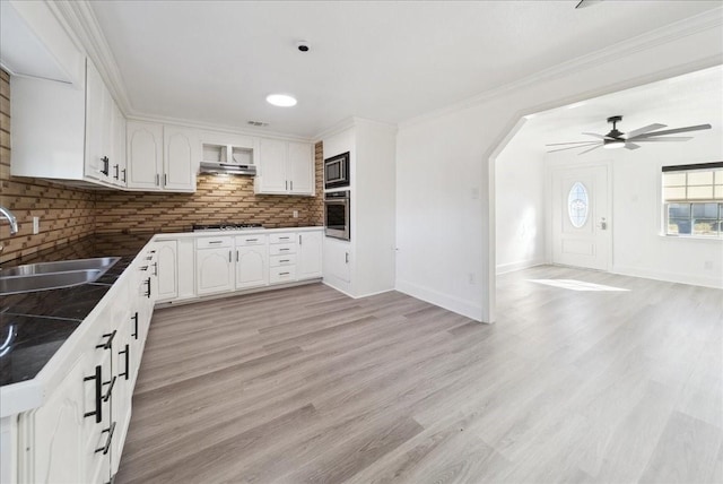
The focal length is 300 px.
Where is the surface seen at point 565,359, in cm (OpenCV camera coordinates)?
(168, 96, 248)

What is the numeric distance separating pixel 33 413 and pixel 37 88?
2248mm

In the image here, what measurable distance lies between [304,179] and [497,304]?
11.4ft

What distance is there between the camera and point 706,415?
5.89 ft

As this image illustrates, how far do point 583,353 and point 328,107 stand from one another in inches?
140

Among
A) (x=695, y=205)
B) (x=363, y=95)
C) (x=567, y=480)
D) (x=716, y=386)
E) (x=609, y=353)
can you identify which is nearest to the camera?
(x=567, y=480)

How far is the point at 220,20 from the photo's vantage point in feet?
6.41

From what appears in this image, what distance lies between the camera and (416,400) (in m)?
1.98

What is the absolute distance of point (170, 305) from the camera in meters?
3.83

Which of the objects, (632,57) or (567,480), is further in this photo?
(632,57)

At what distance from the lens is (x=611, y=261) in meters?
5.70

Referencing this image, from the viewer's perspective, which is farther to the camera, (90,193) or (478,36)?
(90,193)

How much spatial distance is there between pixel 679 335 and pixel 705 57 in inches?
96.8

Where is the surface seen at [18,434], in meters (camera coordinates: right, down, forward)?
(-0.67, 0.38, 0.59)

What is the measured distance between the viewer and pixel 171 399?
1.98 metres

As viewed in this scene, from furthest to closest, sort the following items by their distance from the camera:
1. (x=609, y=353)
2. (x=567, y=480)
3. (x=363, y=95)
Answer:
(x=363, y=95) → (x=609, y=353) → (x=567, y=480)

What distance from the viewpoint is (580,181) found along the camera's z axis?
6090 millimetres

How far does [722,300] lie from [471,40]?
4.87 m

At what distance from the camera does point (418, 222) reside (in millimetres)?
4152

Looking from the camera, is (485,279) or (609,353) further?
(485,279)

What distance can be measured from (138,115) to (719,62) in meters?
5.35

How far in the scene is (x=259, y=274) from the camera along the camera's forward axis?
4387 mm

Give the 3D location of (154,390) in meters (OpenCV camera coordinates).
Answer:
(-1.42, 1.02, 2.07)
